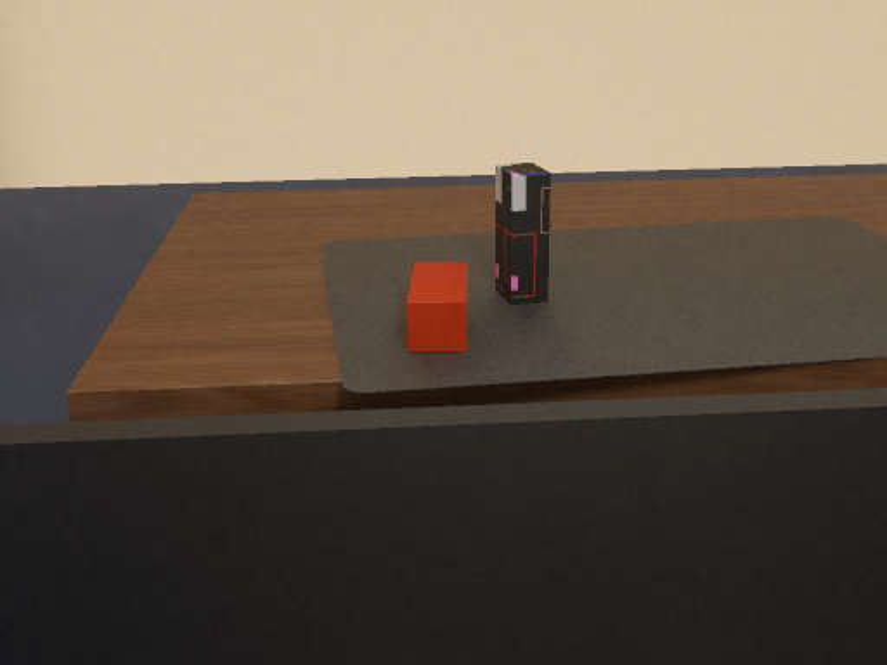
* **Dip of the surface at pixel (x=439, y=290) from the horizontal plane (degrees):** 0
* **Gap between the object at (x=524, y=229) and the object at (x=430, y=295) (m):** 0.039
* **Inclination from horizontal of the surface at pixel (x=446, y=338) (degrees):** 90
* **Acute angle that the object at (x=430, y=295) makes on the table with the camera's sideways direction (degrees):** 89
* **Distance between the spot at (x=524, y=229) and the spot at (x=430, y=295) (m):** 0.134
